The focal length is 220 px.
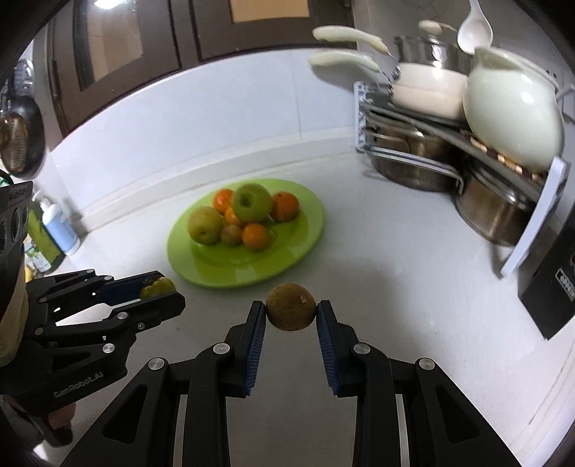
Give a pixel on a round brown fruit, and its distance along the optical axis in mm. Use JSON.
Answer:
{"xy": [291, 311], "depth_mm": 111}

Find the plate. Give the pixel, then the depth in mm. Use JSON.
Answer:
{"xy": [302, 248], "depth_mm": 241}

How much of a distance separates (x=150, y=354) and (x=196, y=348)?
6.0 cm

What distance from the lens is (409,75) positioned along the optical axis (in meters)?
0.232

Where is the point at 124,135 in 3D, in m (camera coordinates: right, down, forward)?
(-0.336, -0.227, 0.312)

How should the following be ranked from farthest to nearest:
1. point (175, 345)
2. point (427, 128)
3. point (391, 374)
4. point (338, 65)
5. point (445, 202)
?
point (338, 65) → point (445, 202) → point (427, 128) → point (175, 345) → point (391, 374)

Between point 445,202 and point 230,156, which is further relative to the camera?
point 230,156

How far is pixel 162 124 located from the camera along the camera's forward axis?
1.083 feet

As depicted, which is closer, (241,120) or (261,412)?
(261,412)

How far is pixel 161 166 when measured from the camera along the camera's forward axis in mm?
386

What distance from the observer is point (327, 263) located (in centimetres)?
24.6

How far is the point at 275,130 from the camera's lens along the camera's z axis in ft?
1.338

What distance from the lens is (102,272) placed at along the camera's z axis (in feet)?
0.925

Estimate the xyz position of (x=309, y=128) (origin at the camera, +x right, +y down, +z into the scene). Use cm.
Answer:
(4.0, -25.1, 42.0)

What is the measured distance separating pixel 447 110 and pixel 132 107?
1.793ft

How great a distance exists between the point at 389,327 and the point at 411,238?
5.16 inches

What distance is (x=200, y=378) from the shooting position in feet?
0.195

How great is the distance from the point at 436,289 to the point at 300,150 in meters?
0.369

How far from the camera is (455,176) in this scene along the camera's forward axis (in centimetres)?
24.8

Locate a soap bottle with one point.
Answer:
(59, 230)
